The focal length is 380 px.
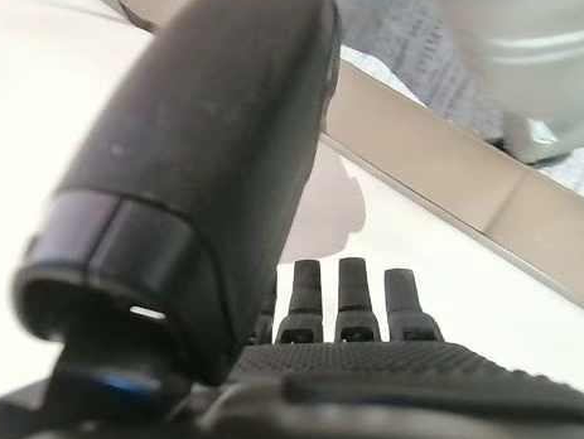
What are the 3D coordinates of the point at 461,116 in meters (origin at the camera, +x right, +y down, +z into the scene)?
(0.259, -0.157, 0.595)

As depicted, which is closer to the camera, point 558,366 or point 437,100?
point 558,366

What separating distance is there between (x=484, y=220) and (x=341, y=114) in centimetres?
19.6

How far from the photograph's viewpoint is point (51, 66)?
33.1cm

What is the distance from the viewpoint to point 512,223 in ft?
1.274

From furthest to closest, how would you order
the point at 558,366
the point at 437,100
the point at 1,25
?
the point at 437,100 → the point at 1,25 → the point at 558,366

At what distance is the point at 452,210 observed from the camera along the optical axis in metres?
0.406

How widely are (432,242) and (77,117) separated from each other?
10.95 inches

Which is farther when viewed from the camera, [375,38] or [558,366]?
[375,38]

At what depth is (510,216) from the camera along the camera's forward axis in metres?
0.390

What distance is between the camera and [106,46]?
1.179ft

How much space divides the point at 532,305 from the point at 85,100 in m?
0.356

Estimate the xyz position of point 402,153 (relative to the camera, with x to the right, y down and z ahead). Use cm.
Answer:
(12.2, -7.2, 42.4)

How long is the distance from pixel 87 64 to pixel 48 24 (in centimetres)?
7.0

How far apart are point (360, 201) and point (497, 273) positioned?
105mm

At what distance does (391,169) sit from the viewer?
423 millimetres

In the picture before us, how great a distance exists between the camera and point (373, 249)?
0.240m

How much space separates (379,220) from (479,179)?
0.647 feet

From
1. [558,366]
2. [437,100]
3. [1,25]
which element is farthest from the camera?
[437,100]

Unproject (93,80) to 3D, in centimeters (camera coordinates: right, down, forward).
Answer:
(-16.2, -11.3, 32.8)

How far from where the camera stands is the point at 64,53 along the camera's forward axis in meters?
0.342

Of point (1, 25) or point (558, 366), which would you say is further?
point (1, 25)

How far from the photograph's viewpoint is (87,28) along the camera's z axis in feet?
1.224
